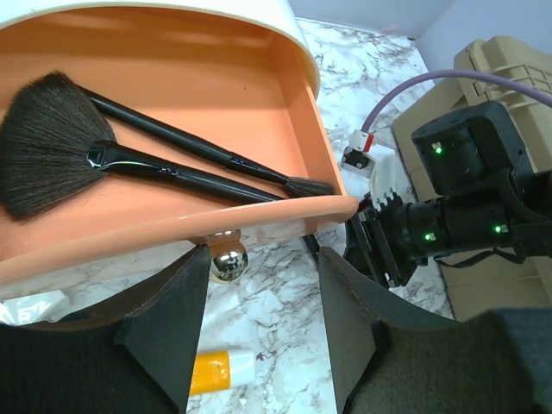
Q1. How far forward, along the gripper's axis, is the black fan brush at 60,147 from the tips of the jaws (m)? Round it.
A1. 0.05

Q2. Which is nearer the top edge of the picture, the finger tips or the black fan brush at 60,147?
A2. The black fan brush at 60,147

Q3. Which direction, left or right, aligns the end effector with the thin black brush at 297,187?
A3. right

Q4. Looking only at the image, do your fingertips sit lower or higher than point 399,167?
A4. Lower

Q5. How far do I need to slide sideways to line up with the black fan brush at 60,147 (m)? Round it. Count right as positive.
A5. -0.10

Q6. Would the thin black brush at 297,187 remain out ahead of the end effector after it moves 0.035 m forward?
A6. Yes

